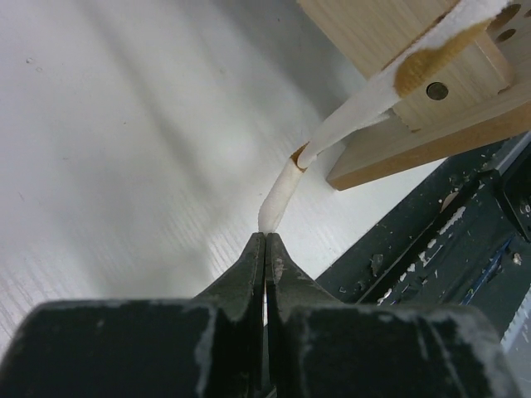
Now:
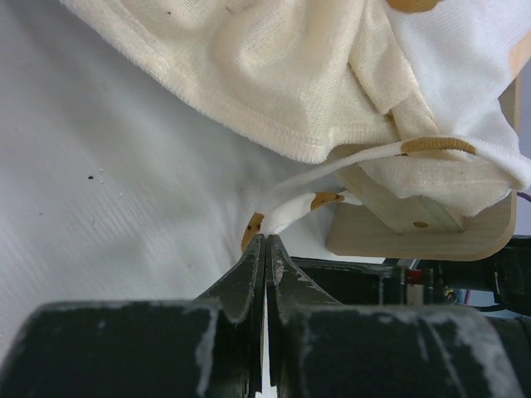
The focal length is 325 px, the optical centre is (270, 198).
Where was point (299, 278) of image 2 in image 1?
on the gripper
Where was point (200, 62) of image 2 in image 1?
out of view
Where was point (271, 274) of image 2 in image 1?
on the gripper
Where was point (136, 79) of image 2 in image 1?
out of view
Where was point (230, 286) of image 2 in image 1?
on the gripper
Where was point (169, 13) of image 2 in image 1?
out of view
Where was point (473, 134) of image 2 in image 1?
out of view
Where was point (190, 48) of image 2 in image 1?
out of view
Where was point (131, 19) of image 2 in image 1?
out of view
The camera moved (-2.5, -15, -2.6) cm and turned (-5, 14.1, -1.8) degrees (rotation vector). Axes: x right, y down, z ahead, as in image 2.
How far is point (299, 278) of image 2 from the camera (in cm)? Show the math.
In image 1: it moves with the camera, so can't triangulate
Depth ≈ 9.2 cm
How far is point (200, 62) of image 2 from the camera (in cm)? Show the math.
In image 1: out of view, so can't triangulate
Depth ≈ 12.3 cm
